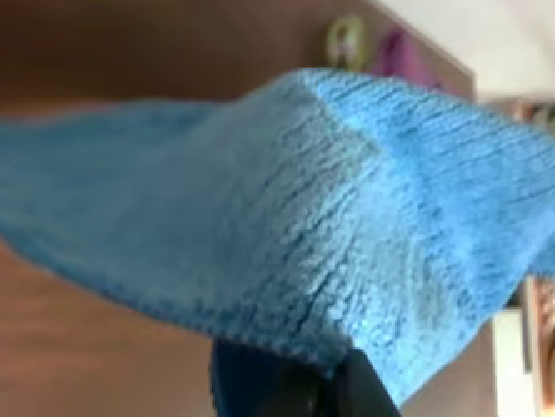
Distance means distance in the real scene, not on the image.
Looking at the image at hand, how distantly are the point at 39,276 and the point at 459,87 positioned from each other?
0.758m

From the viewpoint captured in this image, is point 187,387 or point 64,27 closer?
point 64,27

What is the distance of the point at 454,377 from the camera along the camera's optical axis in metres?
0.771

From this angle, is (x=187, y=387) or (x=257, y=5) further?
(x=257, y=5)

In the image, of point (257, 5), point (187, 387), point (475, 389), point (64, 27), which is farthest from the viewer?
point (475, 389)

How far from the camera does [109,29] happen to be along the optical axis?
0.339 m

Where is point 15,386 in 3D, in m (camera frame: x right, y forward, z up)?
(-0.130, 0.285, -0.088)

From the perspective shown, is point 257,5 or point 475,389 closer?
point 257,5

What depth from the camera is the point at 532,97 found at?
120.4cm

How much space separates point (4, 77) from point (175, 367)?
204 mm

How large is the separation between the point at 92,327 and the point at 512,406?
962 mm

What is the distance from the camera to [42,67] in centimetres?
30.4

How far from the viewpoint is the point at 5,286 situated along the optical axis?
28.3cm

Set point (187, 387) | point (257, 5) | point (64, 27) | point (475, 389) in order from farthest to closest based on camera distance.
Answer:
point (475, 389) → point (257, 5) → point (187, 387) → point (64, 27)

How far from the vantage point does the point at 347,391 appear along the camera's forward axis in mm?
76

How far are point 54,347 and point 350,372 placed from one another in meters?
0.261

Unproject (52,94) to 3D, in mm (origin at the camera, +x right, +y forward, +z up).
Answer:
(-124, 307, 64)

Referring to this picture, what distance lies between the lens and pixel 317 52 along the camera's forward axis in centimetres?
53.1

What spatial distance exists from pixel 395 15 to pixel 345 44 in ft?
0.614

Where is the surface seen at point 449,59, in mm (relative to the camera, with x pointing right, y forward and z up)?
(283, 860, 245)

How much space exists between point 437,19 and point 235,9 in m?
0.445

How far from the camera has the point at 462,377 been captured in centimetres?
79.6

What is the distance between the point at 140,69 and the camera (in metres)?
0.357
